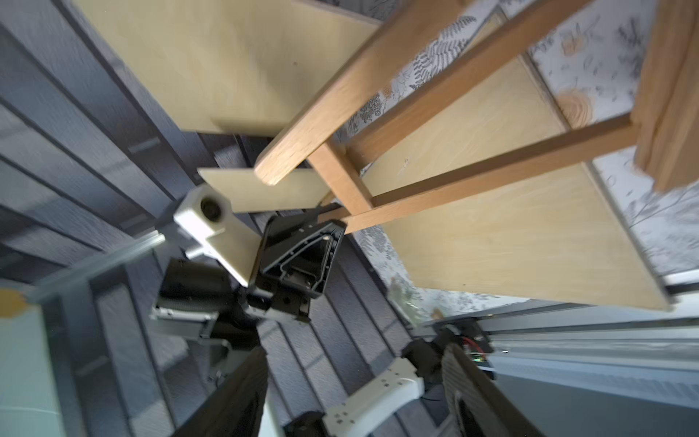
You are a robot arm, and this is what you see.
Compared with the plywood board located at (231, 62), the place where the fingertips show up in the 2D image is lower.
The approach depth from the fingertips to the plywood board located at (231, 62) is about 32.1 cm.
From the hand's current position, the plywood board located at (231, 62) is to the left.
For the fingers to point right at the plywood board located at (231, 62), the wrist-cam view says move up.
